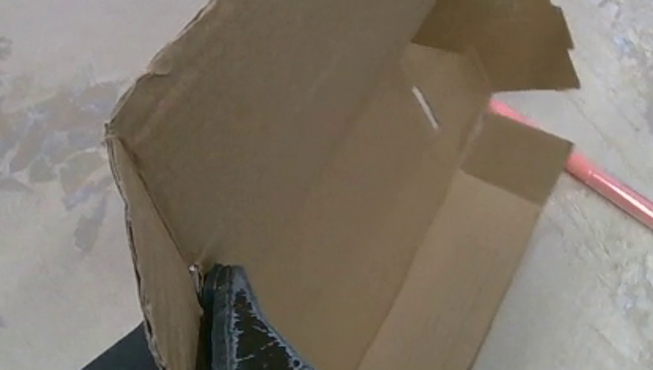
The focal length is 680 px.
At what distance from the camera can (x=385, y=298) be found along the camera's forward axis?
337 mm

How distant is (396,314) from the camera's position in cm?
34.3

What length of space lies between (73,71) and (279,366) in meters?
0.36

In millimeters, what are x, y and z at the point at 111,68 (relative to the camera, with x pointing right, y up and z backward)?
(-136, 73, -412)

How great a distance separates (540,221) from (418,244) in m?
0.07

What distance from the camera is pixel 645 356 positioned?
1.139 ft

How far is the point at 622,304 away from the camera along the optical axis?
1.186 feet

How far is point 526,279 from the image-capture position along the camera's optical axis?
1.191ft

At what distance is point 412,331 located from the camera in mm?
339

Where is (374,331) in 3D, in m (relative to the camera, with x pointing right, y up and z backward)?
(0.022, -0.070, -0.333)

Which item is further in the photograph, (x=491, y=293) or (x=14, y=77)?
(x=14, y=77)

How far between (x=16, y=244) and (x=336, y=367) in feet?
0.58

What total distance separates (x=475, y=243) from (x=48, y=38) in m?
0.29

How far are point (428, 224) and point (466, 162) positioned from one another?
0.153 ft

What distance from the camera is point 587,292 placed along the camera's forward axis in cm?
36.3

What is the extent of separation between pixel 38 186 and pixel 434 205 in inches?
8.52

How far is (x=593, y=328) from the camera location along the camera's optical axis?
1.156 feet

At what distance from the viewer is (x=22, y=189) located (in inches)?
14.17

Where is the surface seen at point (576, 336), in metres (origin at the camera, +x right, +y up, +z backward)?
(0.121, -0.074, -0.349)
